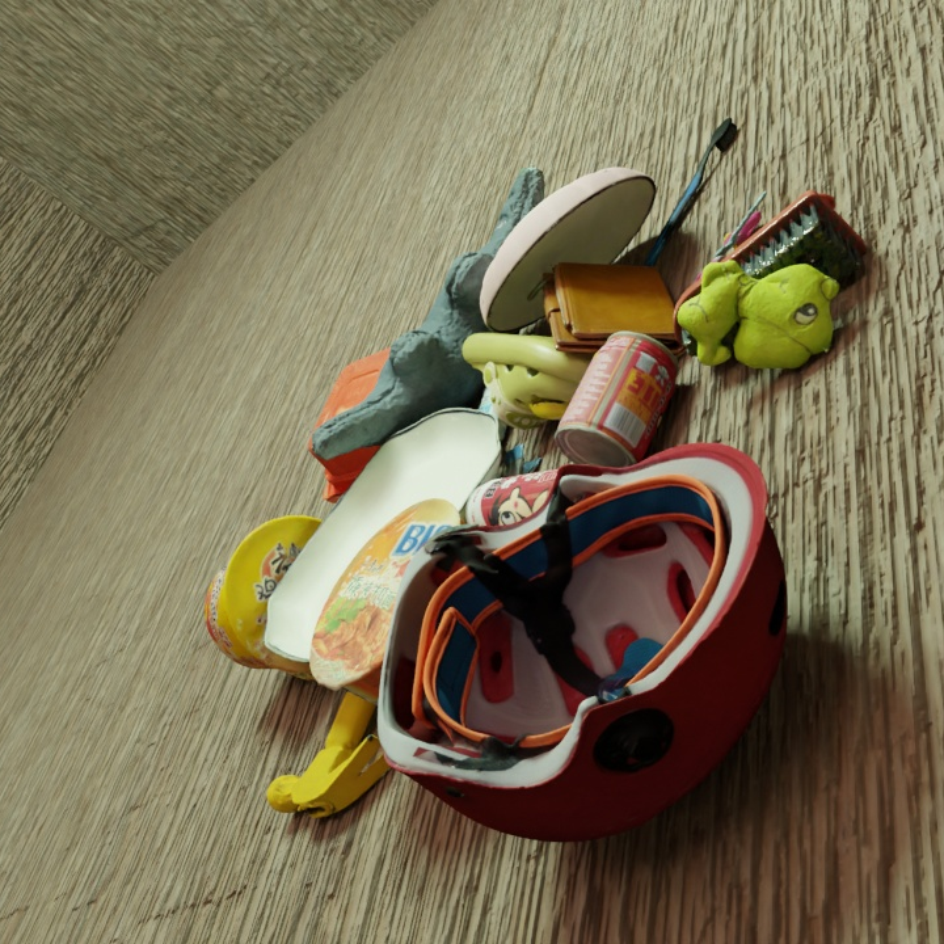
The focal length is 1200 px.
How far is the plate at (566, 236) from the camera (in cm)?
106.2
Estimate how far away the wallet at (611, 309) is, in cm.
98.0
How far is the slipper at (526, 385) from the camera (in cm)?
102.5
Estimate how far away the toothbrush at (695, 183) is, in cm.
109.4
